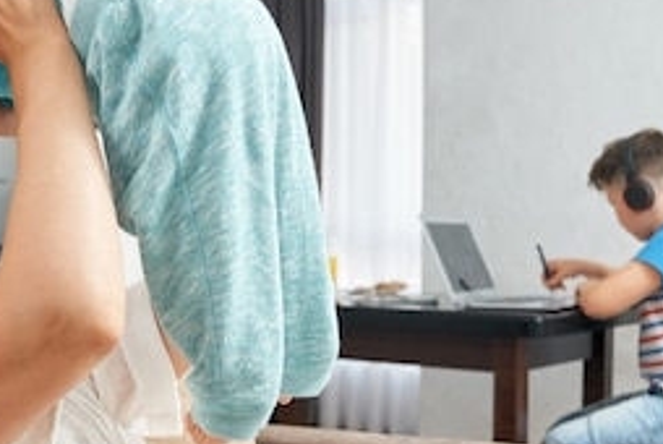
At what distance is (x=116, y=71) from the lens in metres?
0.92

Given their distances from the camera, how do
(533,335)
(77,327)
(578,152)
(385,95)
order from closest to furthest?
1. (77,327)
2. (533,335)
3. (578,152)
4. (385,95)

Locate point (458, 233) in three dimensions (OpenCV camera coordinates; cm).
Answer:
(35, 4, 344)

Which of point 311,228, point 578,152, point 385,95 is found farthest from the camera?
point 385,95

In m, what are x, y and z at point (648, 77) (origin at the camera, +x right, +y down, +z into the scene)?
(0.93, -0.42, 3.70)

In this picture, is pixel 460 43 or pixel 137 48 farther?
pixel 460 43

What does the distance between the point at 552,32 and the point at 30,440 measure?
3.19 metres

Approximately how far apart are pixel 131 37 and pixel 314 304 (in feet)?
0.87

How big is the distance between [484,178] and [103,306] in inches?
127

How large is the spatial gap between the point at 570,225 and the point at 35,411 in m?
3.09

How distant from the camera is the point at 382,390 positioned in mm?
5582

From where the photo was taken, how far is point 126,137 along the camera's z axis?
913 mm

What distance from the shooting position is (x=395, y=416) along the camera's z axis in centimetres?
554

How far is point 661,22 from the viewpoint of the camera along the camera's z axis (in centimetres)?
369

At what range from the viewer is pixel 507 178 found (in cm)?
396

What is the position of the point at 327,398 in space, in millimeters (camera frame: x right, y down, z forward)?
(-19, 846, 5780)

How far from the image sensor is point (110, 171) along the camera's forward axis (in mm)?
948

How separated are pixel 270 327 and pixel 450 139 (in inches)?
127

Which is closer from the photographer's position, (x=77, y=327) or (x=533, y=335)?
(x=77, y=327)

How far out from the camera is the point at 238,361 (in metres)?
0.90

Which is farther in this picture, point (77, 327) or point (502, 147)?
point (502, 147)

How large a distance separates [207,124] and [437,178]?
10.7 feet

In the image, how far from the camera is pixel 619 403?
3.01m
